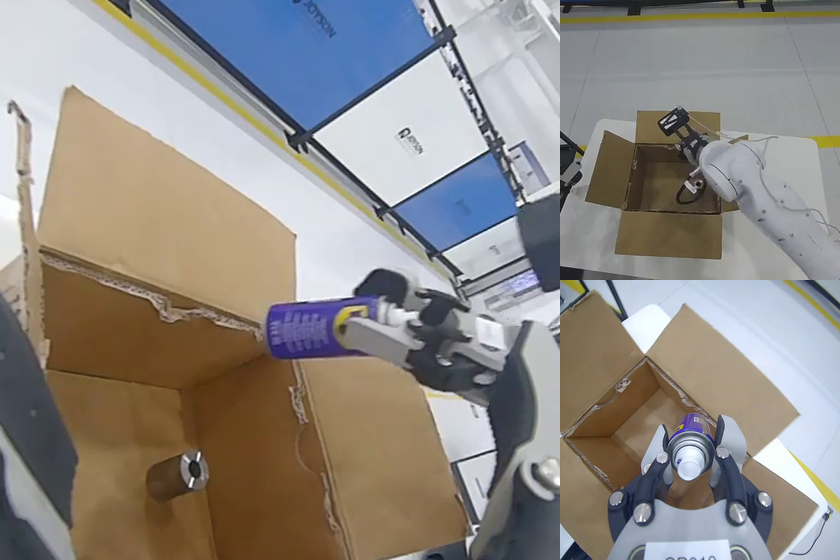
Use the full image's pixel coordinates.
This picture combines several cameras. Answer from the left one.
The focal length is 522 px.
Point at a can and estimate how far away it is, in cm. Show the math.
Position in the image: (308, 329)
Edge pixels: (324, 301), (326, 358)
Apparent span = sqrt((326 - 324)^2 + (358 - 301)^2) = 57 px
True span ≈ 4.3 cm
Depth = focal length * true span / apparent span = 522 * 4.3 / 57 = 39.4 cm
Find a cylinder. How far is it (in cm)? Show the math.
Position in the image: (180, 477)
Edge pixels: (145, 489), (207, 465)
Apparent span = sqrt((207 - 145)^2 + (489 - 465)^2) = 66 px
True span ≈ 6.5 cm
Depth = focal length * true span / apparent span = 522 * 6.5 / 66 = 51.4 cm
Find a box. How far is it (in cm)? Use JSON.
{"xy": [125, 380], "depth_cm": 54.2}
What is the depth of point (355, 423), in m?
0.517
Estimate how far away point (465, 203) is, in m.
4.118
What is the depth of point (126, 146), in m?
0.398
